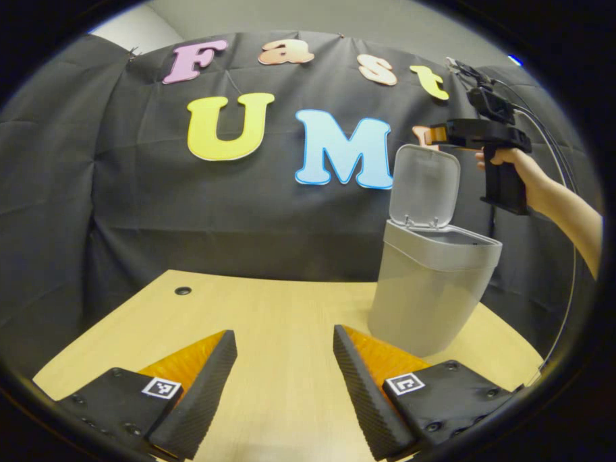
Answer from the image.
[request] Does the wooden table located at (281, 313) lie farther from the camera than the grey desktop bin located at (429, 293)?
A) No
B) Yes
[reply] B)
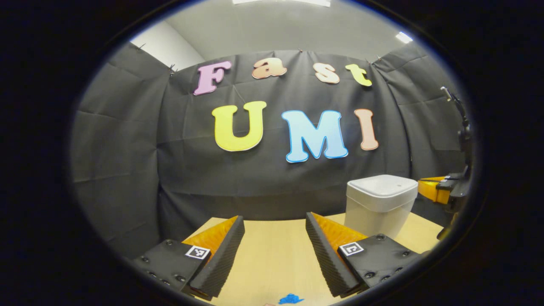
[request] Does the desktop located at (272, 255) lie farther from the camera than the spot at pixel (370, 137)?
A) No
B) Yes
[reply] A)
